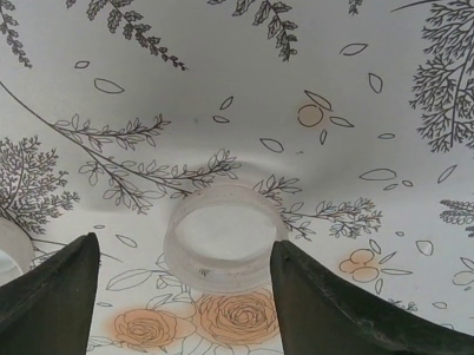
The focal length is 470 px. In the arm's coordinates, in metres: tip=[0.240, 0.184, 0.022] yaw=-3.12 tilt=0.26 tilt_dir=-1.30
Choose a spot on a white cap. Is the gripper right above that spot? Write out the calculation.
White cap: pixel (223, 236)
Spot straight below the gripper: (187, 224)
Gap right in the picture ≈ 0.013 m
Gap up in the picture ≈ -0.006 m
Picture right, in the arm's axes = (cos(yaw), sin(yaw)) = (cos(-3.12), sin(-3.12)) = (-1.000, -0.022)
Picture up, in the arm's axes = (-sin(yaw), cos(yaw)) = (0.022, -1.000)
Move = gap right × picture right + gap up × picture up = 0.013 × (-1.000, -0.022) + (-0.006) × (0.022, -1.000) = (-0.013, 0.006) m
New position = tip + move = (0.240, 0.184) + (-0.013, 0.006) = (0.227, 0.190) m
Length of the move = √((-0.013)² + 0.006²) = 0.014 m
Lined up (within 0.02 m)? 0.014 < 0.02, so yes
